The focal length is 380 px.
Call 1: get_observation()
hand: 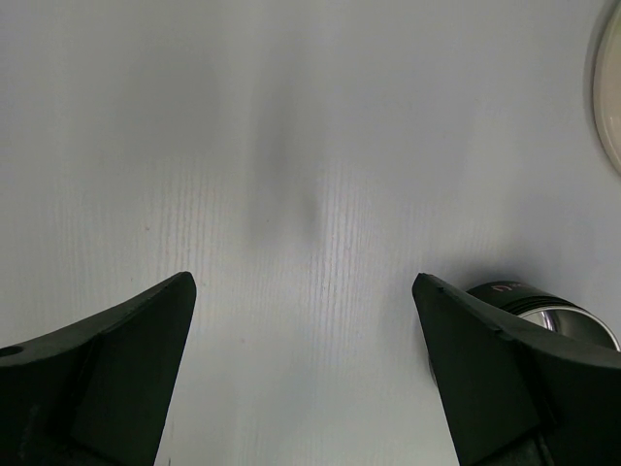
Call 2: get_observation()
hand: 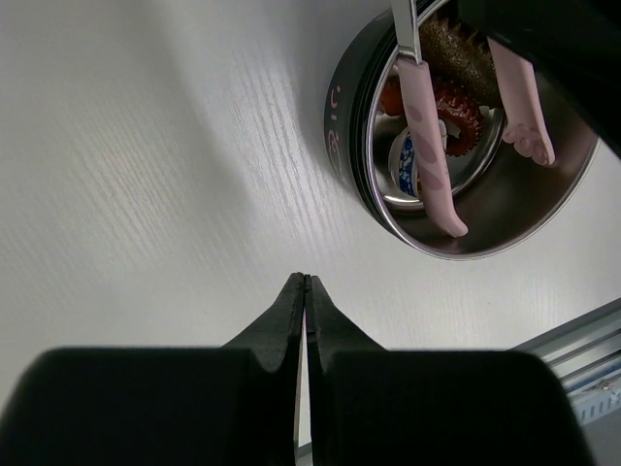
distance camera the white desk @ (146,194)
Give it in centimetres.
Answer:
roughly 19.0 centimetres
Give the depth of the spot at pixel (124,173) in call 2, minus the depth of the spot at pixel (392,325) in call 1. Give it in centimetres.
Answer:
-12.0 centimetres
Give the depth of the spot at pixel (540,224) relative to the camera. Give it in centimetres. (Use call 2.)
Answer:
roughly 18.4 centimetres
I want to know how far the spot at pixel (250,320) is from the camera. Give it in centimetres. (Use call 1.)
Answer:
roughly 28.9 centimetres
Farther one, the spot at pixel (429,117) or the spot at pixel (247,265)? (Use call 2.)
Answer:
the spot at pixel (247,265)
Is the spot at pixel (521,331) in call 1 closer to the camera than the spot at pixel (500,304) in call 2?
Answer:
yes
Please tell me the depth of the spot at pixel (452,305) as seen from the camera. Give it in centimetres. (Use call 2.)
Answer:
roughly 28.0 centimetres
